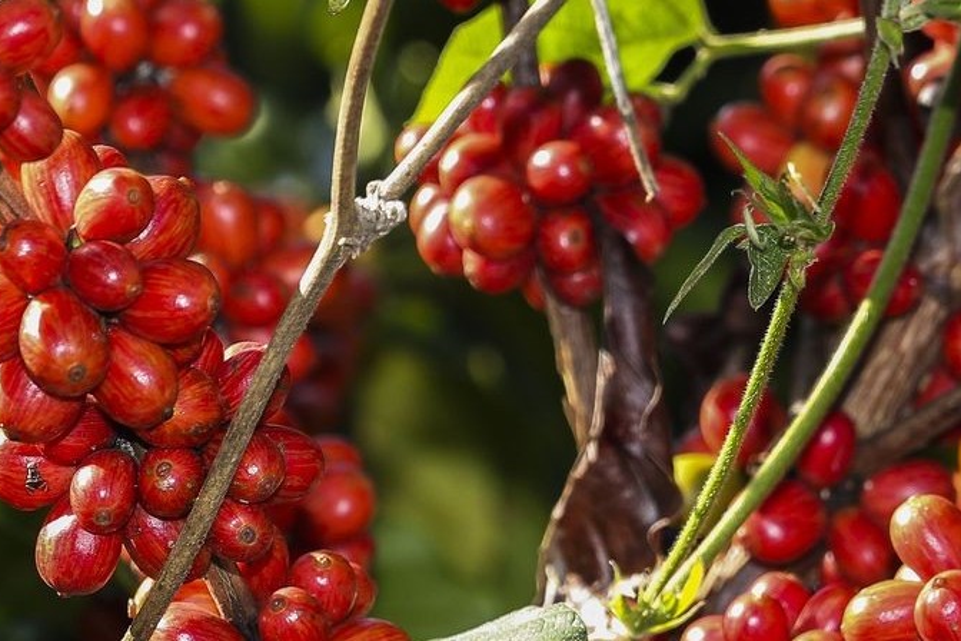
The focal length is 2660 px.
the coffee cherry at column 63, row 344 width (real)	0.012 m
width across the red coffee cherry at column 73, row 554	0.012 m
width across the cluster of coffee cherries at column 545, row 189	0.049 m
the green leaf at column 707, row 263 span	0.017 m
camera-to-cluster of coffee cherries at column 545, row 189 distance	0.452 m
